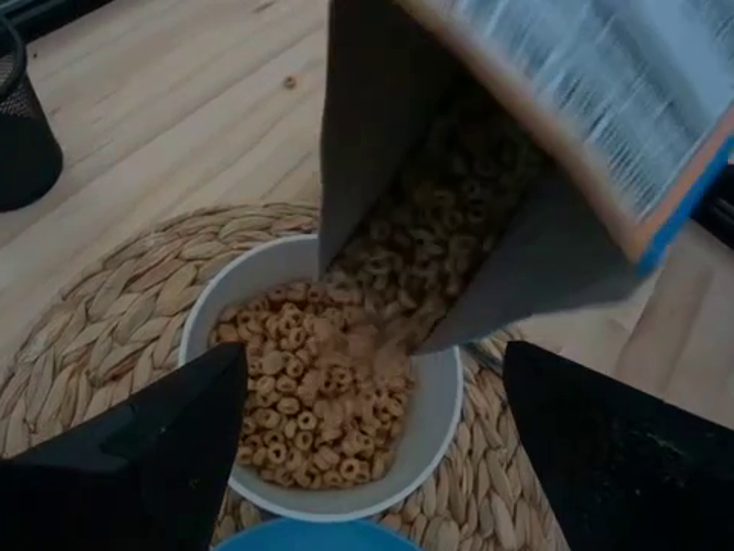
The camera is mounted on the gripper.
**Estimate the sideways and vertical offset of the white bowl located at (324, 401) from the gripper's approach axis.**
left: 1.9 cm, down: 9.9 cm

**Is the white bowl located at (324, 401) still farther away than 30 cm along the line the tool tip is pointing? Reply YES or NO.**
NO

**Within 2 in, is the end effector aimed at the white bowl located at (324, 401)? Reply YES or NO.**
NO

